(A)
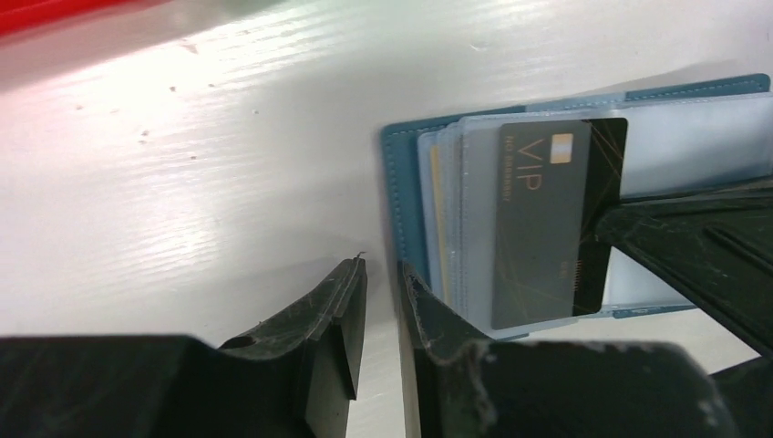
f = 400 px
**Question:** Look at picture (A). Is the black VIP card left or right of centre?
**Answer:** Right.

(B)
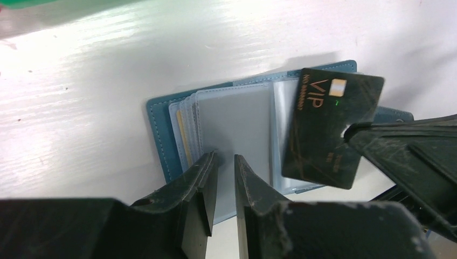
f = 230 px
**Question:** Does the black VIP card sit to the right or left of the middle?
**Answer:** Right.

